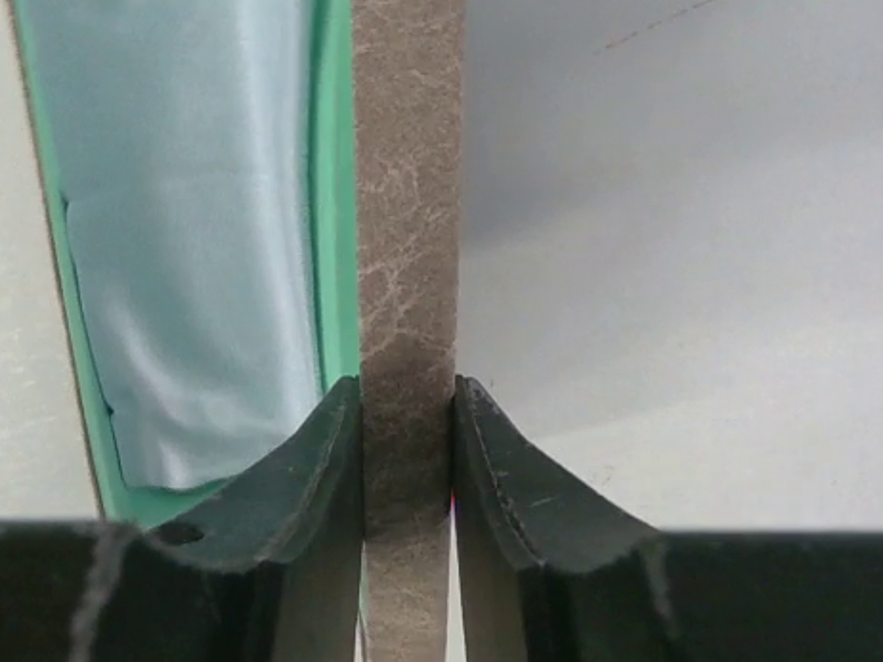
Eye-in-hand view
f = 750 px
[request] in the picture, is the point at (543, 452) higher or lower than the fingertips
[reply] Lower.
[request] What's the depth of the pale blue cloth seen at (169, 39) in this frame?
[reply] 0.180 meters.
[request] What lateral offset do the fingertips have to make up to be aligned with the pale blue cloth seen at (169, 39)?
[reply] 0.058 meters to the left.
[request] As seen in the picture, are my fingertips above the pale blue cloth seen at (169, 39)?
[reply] No.
